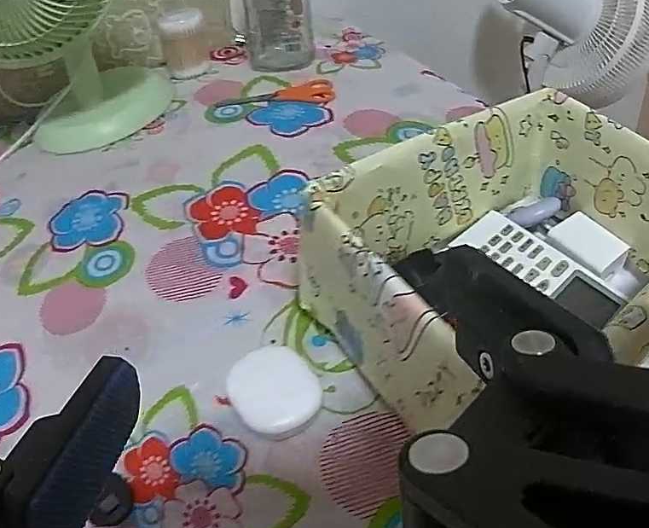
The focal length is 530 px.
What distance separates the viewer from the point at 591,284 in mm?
278

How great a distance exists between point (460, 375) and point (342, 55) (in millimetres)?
518

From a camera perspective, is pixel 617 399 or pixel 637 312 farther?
pixel 637 312

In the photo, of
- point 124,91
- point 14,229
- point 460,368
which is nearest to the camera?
point 460,368

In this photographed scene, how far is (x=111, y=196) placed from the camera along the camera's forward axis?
430 mm

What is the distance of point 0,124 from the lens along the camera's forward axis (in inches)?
22.29

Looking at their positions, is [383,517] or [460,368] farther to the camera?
[383,517]

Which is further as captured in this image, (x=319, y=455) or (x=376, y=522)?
(x=319, y=455)

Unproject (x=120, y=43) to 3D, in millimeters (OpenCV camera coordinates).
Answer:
(-265, -280, 599)

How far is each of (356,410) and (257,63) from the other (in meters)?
0.444

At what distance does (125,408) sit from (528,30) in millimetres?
815

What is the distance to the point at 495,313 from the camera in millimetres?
98

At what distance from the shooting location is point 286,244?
0.371 m

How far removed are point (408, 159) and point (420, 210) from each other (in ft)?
0.119

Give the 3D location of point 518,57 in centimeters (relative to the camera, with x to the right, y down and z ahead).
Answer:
(38.1, -39.8, 92.2)

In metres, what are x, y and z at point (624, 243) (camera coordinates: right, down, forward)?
(0.192, -0.010, 0.297)

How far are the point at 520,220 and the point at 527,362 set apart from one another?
0.271 m

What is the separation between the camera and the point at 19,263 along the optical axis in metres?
0.377

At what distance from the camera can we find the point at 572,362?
0.073m

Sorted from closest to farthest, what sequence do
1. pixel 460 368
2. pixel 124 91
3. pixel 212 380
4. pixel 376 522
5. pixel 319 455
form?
pixel 460 368
pixel 376 522
pixel 319 455
pixel 212 380
pixel 124 91

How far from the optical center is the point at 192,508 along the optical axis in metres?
0.239

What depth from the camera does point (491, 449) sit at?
65 mm

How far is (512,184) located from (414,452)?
0.302 meters
